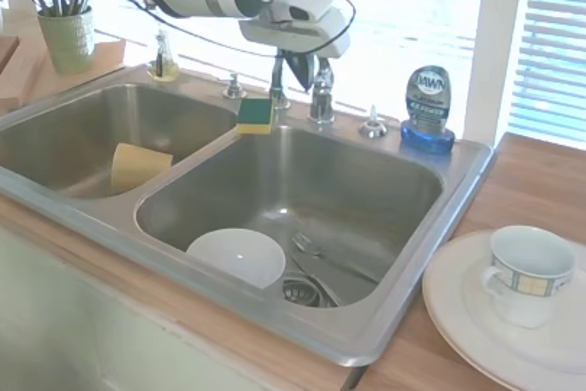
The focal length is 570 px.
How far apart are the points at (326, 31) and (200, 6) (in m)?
0.186
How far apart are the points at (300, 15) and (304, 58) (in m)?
0.119
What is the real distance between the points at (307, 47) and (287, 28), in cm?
4.3
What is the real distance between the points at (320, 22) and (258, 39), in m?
0.158
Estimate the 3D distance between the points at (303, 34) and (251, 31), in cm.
11.3
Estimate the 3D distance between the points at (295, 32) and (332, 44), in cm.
6.9
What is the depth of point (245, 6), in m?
0.721
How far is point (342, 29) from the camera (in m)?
0.835
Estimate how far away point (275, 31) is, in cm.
89.6
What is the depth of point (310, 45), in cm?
86.6
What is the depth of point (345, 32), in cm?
84.0
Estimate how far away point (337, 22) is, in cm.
82.6
